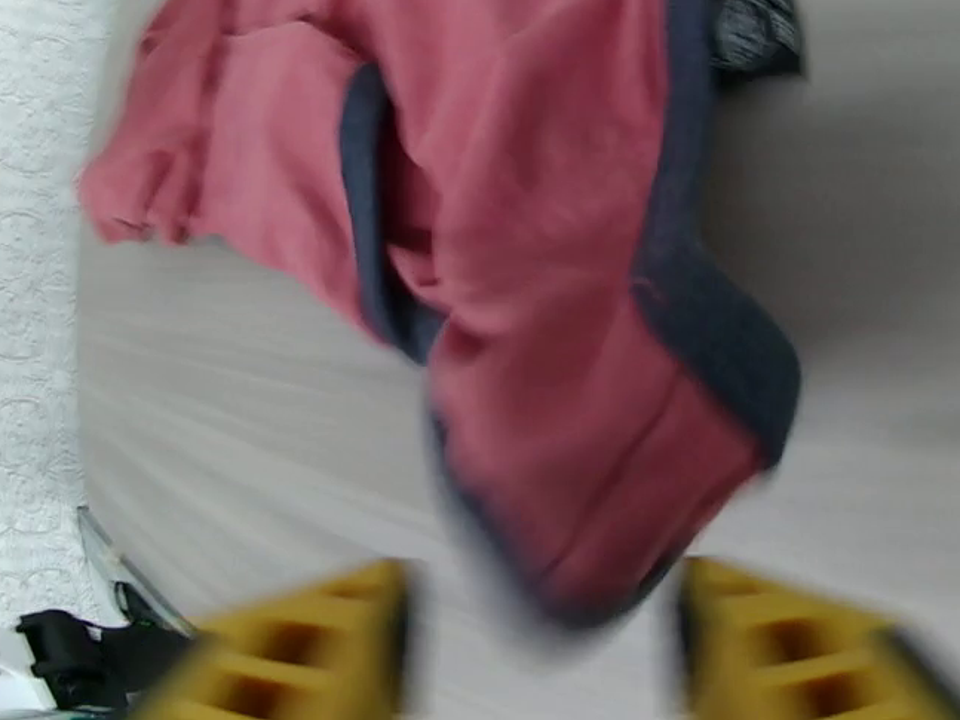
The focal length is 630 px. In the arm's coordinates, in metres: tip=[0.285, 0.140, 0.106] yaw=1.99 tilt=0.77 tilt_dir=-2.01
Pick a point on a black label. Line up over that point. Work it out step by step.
Black label: at (755, 23)
Where the gripper would land: (737, 471)
Offset right in the image ≈ 0.012 m
Offset up in the image ≈ 0.133 m
Image right, in the arm's axes = (cos(yaw), sin(yaw)) = (cos(1.99), sin(1.99)) = (-0.407, 0.913)
Image up, in the arm's axes = (-sin(yaw), cos(yaw)) = (-0.913, -0.407)
Move = offset right × image right + offset up × image up = 0.012 × (-0.407, 0.913) + 0.133 × (-0.913, -0.407) = (-0.126, -0.043) m
Goal = tip + move = (0.285, 0.140) + (-0.126, -0.043) = (0.159, 0.097) m
Distance to move = √((-0.126)² + (-0.043)²) = 0.133 m
Already lined up (within 0.02 m)? 0.133 ≥ 0.02, so no
